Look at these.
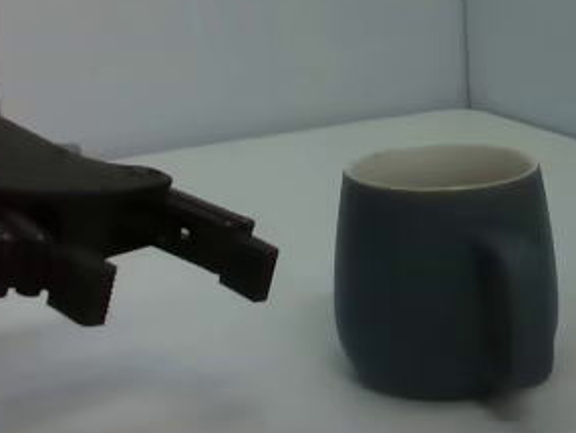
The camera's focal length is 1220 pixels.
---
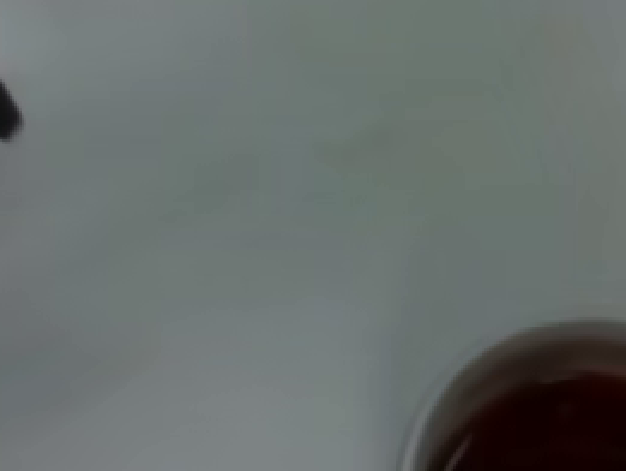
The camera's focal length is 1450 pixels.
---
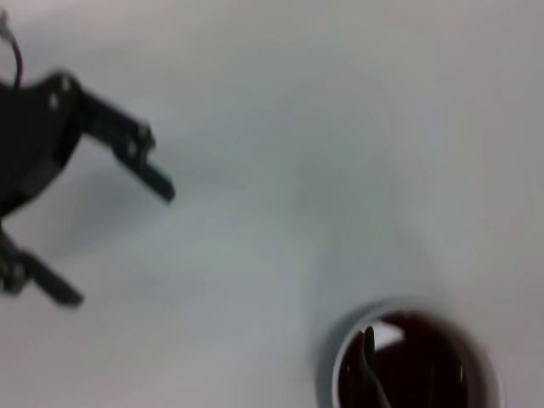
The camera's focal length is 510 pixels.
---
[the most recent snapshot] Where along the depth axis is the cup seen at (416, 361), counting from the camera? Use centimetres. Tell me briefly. 32.1 cm or so.
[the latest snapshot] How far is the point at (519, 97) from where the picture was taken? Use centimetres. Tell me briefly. The point at (519, 97) sits about 36.7 cm away.
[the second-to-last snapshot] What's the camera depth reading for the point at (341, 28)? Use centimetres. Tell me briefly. The point at (341, 28) sits about 41.9 cm away.
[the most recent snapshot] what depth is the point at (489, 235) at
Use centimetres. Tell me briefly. The camera is 34.2 cm from the point at (489, 235).
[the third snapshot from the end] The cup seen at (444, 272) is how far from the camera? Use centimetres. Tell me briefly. Close to 46.0 cm.
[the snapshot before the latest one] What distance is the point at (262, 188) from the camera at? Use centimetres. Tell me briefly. Somewhere near 40.7 cm.
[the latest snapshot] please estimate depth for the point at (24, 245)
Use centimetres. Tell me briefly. Approximately 35.8 cm.
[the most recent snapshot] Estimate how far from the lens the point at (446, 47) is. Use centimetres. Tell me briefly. Roughly 38.1 cm from the viewpoint.
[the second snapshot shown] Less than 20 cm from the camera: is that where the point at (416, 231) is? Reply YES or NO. NO
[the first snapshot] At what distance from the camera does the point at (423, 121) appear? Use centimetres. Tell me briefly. Close to 95.3 cm.
